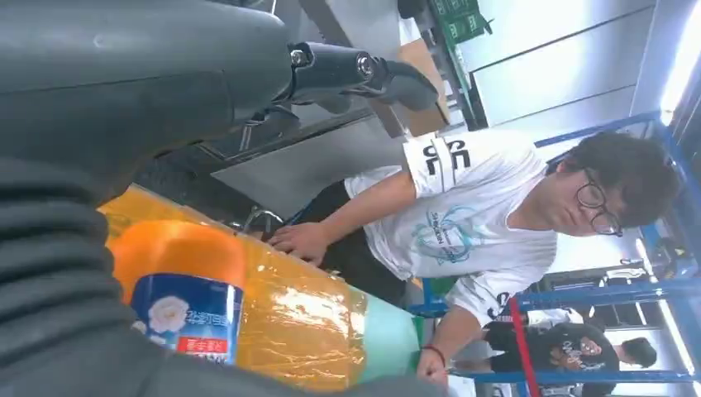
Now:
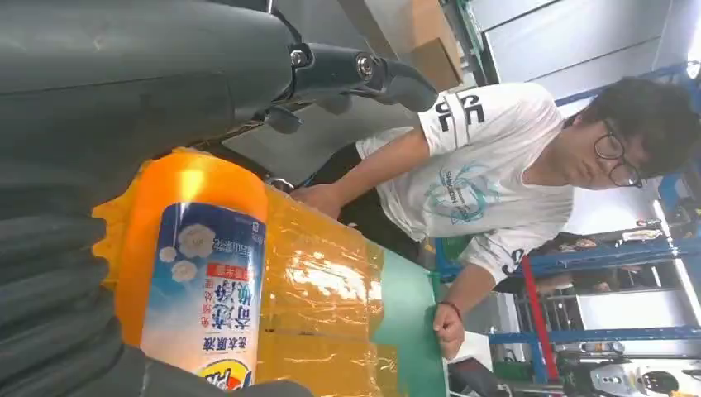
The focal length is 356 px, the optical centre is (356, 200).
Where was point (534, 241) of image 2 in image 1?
[519, 285]
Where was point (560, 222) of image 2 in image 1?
[544, 266]
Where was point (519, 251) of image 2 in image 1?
[504, 295]
